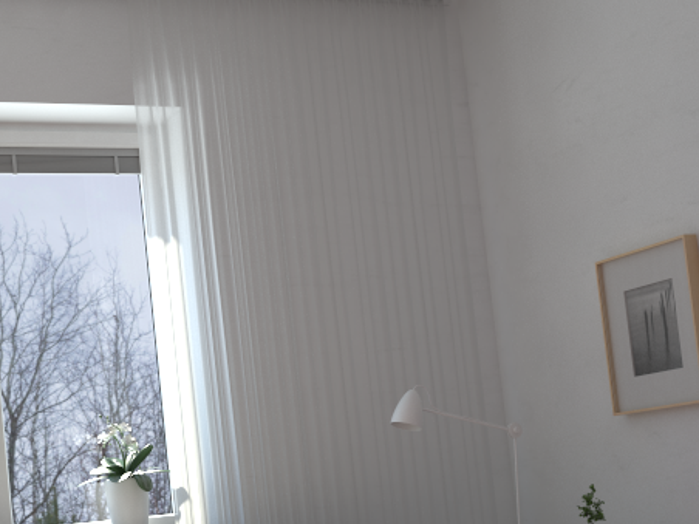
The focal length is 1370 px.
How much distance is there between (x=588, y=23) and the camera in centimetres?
488

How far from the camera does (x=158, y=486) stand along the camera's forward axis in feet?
15.9

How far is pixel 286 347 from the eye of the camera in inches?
190

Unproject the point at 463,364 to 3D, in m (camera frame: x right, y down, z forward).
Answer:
(0.42, 0.38, 5.15)

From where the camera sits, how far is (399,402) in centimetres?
452

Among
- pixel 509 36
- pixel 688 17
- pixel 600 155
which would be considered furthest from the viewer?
pixel 509 36

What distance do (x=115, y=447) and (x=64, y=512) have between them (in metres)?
0.30

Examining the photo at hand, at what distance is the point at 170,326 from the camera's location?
464 centimetres

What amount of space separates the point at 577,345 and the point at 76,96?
6.39 ft

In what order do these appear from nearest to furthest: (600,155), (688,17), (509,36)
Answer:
(688,17), (600,155), (509,36)

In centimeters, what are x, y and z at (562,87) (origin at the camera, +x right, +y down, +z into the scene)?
(74, -60, 500)

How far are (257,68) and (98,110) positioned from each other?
23.2 inches

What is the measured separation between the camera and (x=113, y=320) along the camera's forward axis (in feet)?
16.0

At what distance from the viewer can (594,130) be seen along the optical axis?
485 centimetres

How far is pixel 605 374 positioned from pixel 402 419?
2.56 feet

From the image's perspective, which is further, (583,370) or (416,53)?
(416,53)

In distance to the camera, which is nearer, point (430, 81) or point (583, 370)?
point (583, 370)

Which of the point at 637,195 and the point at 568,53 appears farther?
the point at 568,53

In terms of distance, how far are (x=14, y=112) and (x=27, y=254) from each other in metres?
0.49

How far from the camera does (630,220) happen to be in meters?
4.69

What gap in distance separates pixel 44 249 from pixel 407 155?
1.39 m

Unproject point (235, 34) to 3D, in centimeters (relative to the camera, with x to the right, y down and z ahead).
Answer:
(-41, -80, 497)

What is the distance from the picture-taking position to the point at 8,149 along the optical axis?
15.8 feet
